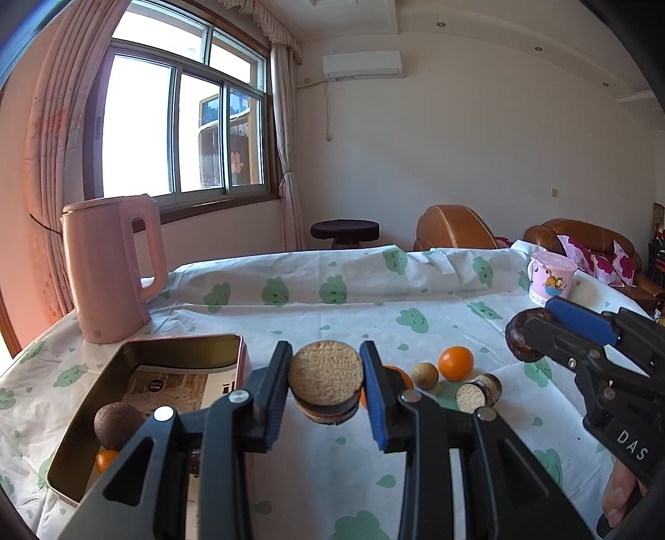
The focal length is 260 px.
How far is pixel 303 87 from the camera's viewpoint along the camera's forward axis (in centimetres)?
211.9

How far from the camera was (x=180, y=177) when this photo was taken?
123.8cm

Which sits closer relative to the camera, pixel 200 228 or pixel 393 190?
pixel 200 228

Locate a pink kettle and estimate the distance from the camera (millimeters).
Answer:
(106, 270), 270 millimeters

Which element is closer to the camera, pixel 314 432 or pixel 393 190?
pixel 314 432

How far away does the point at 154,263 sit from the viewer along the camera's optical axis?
12.95 inches

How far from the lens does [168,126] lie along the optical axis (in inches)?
42.10

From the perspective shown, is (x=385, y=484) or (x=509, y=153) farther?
(x=509, y=153)

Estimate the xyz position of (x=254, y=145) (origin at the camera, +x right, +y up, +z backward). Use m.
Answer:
(-0.656, 1.279, -2.031)

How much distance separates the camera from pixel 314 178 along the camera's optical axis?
2.47m

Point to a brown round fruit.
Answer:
(117,425)

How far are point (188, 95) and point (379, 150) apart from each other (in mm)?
1800

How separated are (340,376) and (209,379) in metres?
0.20

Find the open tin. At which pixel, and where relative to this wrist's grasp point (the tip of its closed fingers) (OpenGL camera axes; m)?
[183,347], offset (-0.152, -0.033, -0.106)

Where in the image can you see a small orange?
[106, 460]

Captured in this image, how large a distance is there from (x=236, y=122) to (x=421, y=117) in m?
1.74

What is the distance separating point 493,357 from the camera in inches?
9.56

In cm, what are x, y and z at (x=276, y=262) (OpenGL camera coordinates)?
(-8.4, 3.8, -43.1)

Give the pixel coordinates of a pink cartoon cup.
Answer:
(551, 279)

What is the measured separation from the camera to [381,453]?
0.16 meters

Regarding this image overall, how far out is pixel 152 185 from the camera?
3.578 ft

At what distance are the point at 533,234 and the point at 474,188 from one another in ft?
2.52

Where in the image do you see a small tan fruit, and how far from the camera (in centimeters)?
(427, 375), 21.5 centimeters
